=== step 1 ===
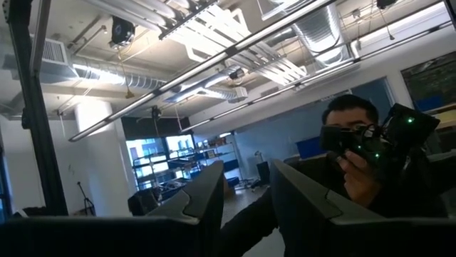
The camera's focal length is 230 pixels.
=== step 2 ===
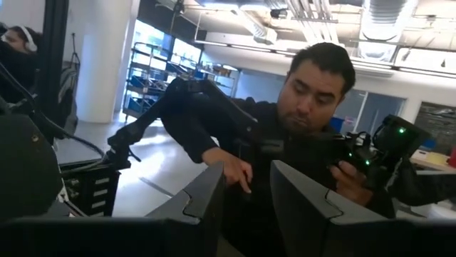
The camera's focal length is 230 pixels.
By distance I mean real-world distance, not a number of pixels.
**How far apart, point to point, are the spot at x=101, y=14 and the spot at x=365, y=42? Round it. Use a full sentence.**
From the spot at x=101, y=14 to the spot at x=365, y=42 it is 4.5 metres.

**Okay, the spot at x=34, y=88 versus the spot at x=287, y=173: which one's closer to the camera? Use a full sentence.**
Of the two, the spot at x=34, y=88 and the spot at x=287, y=173, the one nearest the camera is the spot at x=287, y=173.

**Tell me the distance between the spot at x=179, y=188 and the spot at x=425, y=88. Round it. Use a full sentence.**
A straight line from the spot at x=179, y=188 to the spot at x=425, y=88 would be 4.7 metres long.

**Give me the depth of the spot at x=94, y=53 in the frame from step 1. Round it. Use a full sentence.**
The camera sees the spot at x=94, y=53 in the frame from step 1 at a depth of 3.0 metres.

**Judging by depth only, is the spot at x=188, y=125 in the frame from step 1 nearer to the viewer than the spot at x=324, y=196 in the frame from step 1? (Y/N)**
N

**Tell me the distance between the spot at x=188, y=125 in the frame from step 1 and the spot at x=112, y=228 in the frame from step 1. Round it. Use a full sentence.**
As the crow flies, the spot at x=188, y=125 in the frame from step 1 to the spot at x=112, y=228 in the frame from step 1 is 5.6 metres.

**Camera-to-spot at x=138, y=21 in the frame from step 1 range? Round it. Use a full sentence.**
The spot at x=138, y=21 in the frame from step 1 sits 2.0 metres from the camera.

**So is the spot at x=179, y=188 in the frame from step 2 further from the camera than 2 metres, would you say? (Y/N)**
Y

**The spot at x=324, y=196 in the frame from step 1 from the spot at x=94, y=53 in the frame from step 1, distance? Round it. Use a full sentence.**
A string stretched from the spot at x=324, y=196 in the frame from step 1 to the spot at x=94, y=53 in the frame from step 1 would measure 3.5 metres.

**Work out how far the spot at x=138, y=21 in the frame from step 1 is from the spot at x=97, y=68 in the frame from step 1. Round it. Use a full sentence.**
From the spot at x=138, y=21 in the frame from step 1 to the spot at x=97, y=68 in the frame from step 1 it is 1.3 metres.

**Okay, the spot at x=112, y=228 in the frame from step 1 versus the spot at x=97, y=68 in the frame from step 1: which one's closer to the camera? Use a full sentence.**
Out of the spot at x=112, y=228 in the frame from step 1 and the spot at x=97, y=68 in the frame from step 1, closest to the camera is the spot at x=112, y=228 in the frame from step 1.

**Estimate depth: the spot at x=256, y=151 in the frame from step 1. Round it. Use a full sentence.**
The z-distance from the camera to the spot at x=256, y=151 in the frame from step 1 is 5.3 metres.

